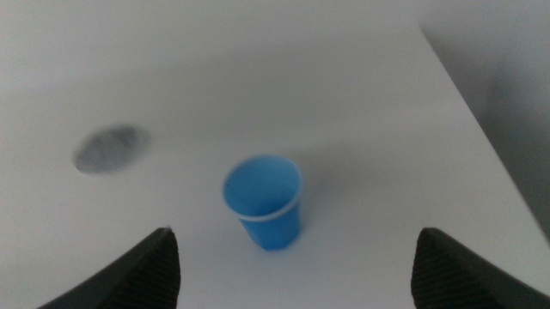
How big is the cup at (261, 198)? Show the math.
Real size: about 8.1 cm
Edge pixels: (258, 245), (265, 155)
Size in the image = sqrt((265 - 258)^2 + (245 - 155)^2) = 90 px
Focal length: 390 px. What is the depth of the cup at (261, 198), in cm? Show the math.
Distance = focal length * real size / size in the image = 390 * 8.1 / 90 = 35.1 cm
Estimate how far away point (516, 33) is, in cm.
57.4
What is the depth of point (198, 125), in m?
0.512
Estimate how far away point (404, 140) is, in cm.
43.1
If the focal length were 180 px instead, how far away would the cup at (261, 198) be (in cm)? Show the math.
Distance = focal length * real size / size in the image = 180 * 8.1 / 90 = 16.2 cm
